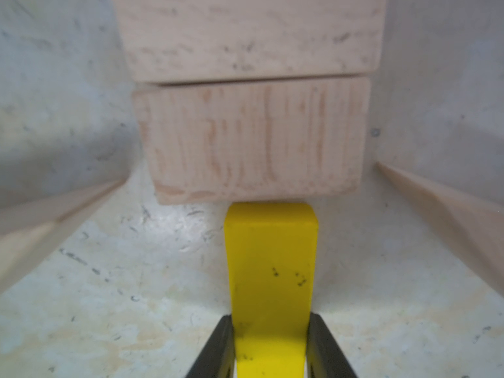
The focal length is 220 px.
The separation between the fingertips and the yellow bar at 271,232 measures 4.7 cm.
